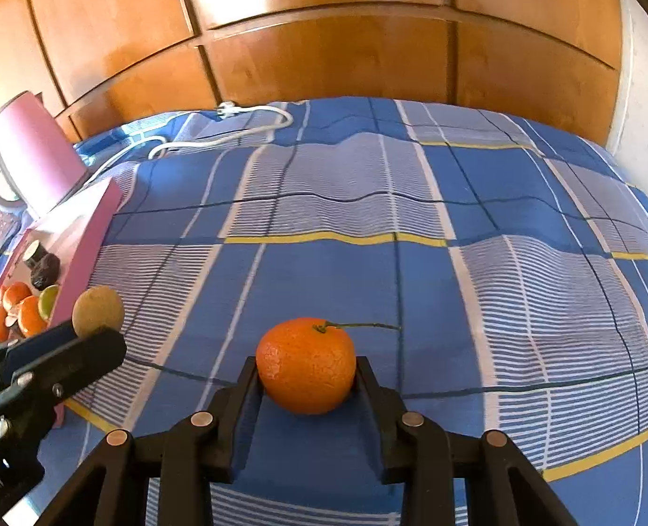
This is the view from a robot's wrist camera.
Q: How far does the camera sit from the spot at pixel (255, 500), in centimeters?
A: 8.9 cm
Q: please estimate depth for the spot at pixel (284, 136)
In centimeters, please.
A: 31.9 cm
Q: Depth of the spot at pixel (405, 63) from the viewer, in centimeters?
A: 35.7 cm
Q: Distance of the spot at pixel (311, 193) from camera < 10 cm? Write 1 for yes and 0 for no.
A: 0
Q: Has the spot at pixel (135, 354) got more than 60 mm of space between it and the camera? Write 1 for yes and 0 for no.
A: 1
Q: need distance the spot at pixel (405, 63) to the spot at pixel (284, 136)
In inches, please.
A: 9.4 in
